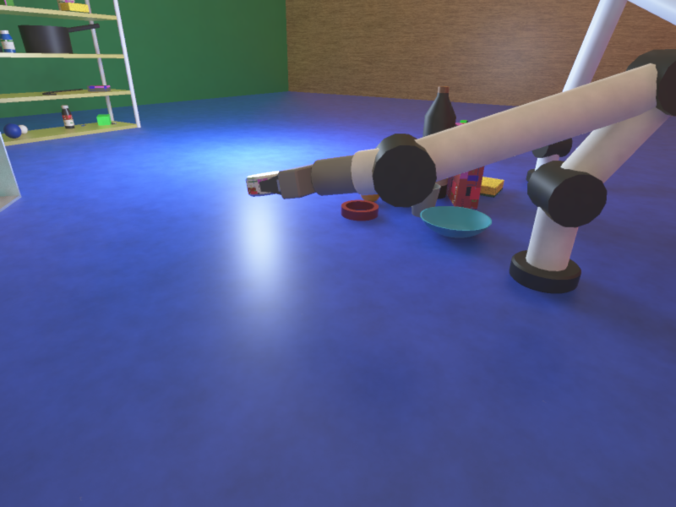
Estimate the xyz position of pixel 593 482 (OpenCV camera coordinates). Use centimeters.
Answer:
(25.6, 22.8, 41.2)

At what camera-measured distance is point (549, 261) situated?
0.74m

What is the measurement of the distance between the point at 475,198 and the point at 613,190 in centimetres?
56.1

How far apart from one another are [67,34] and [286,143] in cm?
117.4

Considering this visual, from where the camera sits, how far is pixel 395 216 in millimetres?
1093

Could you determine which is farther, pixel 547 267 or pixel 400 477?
pixel 547 267

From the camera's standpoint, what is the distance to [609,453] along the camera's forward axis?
442mm

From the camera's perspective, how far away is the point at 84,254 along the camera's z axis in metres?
0.86

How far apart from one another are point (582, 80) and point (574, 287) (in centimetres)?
79.1

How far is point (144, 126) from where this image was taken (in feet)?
7.84

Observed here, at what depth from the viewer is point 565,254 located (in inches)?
29.04

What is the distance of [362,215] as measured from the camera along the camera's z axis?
1.05 m

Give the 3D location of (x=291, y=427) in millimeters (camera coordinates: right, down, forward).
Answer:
(-53, 197, 467)

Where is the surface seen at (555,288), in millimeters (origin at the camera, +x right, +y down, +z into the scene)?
(388, 63, 735)

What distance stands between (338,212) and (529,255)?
508 mm

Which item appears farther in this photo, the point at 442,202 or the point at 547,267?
the point at 442,202

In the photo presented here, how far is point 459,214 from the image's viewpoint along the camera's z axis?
1054 millimetres

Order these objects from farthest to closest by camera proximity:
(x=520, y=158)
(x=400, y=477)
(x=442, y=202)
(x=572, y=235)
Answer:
(x=520, y=158) > (x=442, y=202) > (x=572, y=235) > (x=400, y=477)

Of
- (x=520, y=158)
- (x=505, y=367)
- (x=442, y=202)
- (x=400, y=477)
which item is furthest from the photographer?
(x=520, y=158)

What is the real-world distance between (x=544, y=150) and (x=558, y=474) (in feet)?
3.84

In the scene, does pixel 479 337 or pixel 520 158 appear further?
pixel 520 158

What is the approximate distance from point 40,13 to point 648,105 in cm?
237.5

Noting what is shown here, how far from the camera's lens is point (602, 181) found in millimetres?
681
